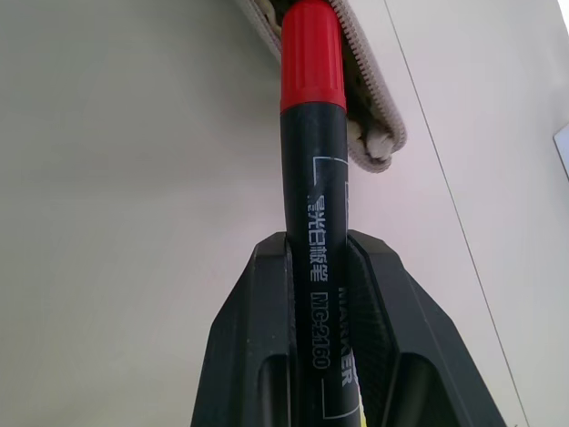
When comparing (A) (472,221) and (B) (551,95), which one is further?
(B) (551,95)

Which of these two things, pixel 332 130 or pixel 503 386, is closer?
pixel 332 130

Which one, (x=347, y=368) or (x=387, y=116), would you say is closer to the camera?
(x=347, y=368)

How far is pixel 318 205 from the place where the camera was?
83 millimetres

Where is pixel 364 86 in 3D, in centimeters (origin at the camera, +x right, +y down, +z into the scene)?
(2.5, -3.9, 11.1)

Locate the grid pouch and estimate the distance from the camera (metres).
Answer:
[360, 95], 0.113 metres

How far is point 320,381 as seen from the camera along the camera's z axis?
3.15 inches

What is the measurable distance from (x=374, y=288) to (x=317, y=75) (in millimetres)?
52

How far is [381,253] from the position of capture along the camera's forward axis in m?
0.078

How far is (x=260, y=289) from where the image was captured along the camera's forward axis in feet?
0.219

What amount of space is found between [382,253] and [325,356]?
0.026 m

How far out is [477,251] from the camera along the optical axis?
281mm

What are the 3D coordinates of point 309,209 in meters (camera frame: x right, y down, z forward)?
(0.006, -0.001, 0.083)

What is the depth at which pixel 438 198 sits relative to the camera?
0.264 m

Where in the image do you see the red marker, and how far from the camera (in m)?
[312,168], 0.084 m

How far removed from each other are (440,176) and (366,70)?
0.188m

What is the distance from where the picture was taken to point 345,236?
8.6 cm

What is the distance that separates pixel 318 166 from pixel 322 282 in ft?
0.088

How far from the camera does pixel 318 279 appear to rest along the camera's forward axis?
81 millimetres
